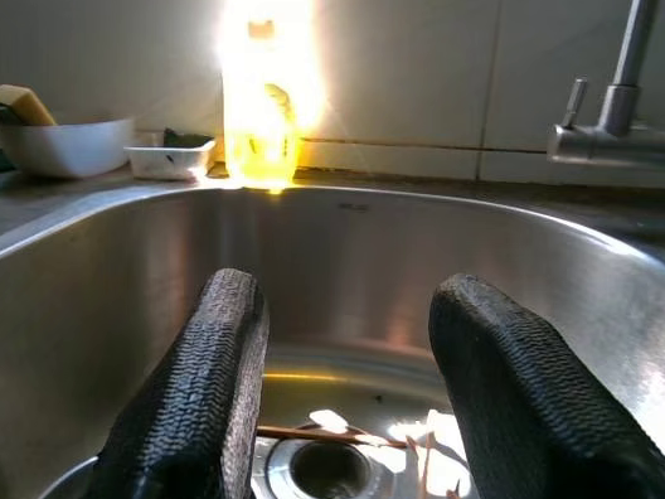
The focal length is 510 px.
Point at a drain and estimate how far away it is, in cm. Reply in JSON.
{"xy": [325, 481], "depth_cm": 43.9}
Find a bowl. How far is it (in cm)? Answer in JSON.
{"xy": [62, 150], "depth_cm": 49.6}
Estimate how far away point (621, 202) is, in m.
0.474
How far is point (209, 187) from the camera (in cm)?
50.6
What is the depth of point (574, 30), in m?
0.464
